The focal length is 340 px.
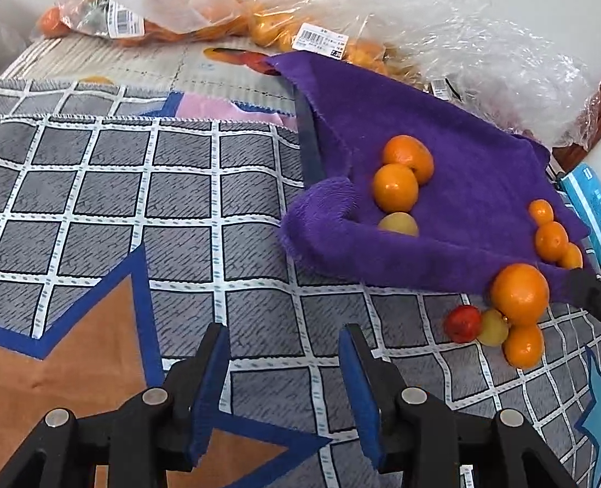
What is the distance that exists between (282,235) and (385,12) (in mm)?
332

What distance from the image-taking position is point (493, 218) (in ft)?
0.916

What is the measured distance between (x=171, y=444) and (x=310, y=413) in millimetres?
89

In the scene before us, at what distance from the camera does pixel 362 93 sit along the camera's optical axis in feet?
0.963

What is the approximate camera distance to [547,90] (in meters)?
0.306

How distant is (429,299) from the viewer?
0.202 m

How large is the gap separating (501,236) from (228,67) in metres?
0.296

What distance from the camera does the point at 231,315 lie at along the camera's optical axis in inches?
5.92

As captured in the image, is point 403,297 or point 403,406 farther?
point 403,297

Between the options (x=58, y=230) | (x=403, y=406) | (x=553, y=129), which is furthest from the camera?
(x=553, y=129)

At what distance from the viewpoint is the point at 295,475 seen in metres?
0.118

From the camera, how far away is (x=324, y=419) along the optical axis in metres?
0.138

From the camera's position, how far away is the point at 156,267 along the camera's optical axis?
0.152 metres

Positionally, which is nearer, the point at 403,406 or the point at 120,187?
the point at 403,406

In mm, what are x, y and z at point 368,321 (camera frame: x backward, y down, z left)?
(-175, 41, -37)

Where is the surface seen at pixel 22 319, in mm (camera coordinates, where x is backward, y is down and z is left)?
(-109, 34, 124)

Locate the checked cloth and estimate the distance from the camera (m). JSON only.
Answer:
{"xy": [71, 207], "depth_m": 0.153}

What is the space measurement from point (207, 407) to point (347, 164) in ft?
0.566
